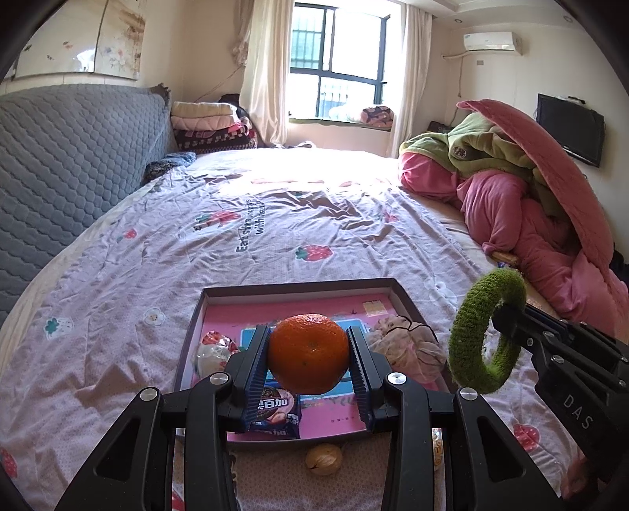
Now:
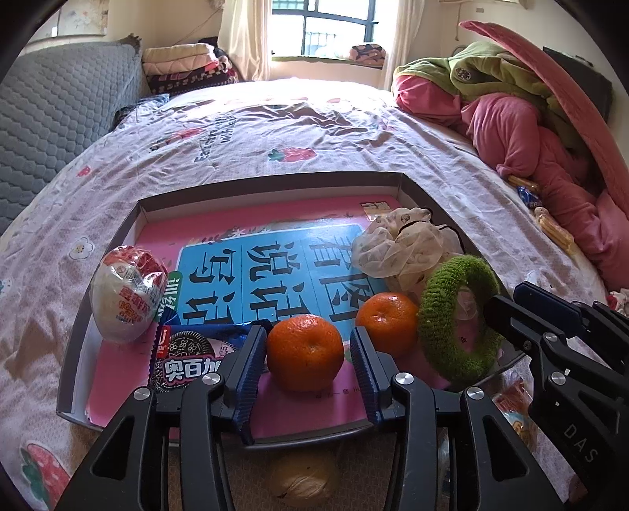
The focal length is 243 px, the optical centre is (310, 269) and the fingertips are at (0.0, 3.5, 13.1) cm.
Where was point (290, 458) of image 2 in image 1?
[319, 447]
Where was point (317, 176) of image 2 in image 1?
[333, 282]
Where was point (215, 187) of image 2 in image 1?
[260, 287]
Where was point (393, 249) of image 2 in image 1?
[380, 346]
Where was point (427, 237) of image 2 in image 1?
[397, 338]
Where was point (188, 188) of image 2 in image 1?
[241, 286]
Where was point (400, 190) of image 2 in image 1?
[391, 291]
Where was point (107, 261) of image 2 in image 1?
[204, 342]
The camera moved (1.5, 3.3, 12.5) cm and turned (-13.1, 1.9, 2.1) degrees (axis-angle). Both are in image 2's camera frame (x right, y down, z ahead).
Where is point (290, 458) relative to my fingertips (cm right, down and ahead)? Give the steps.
In image 1: (319, 447)
Lens distortion: too large to triangulate
Depth ≈ 8.2 cm
Right of the camera ≈ -0.9 cm
Down from the camera ≈ 8.2 cm
Offset = (right, down, depth) - fingertips = (-0.9, 8.2, 8.2) - (0.0, 3.5, 13.1) = (-0.9, 4.7, -4.9) cm
Between the fingers? no
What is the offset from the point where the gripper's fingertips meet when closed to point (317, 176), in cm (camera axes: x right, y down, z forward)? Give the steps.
In image 1: (333, 282)
Lens distortion: too large to triangulate
Depth ≈ 24.3 cm
Right of the camera ≈ 0.7 cm
Down from the camera ≈ -9.8 cm
Offset = (right, down, depth) - fingertips = (0.7, -9.8, 24.3) - (0.0, 3.5, 13.1) = (0.7, -13.3, 11.2) cm
Between the fingers? no
